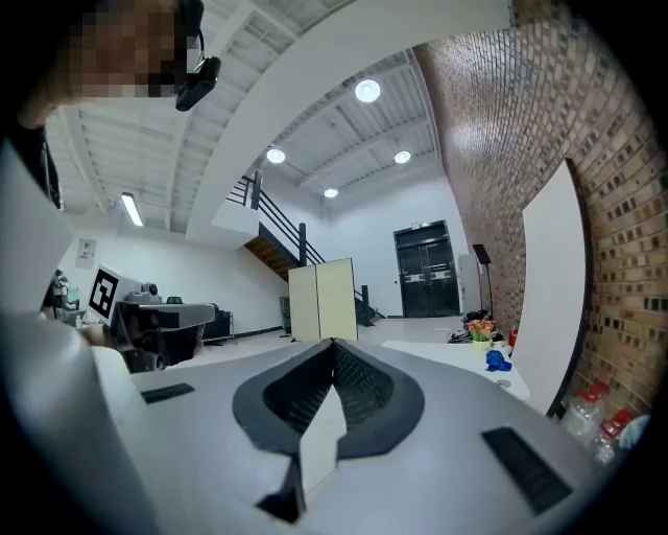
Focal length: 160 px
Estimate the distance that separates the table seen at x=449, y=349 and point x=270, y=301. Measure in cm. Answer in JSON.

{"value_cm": 485.0}

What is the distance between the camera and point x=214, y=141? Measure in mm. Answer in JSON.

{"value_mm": 1234}

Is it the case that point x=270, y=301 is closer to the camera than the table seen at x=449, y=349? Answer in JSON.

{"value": false}

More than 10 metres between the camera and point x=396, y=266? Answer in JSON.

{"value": false}

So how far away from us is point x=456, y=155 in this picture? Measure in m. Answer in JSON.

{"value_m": 2.686}

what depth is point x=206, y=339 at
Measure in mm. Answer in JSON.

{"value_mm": 2697}

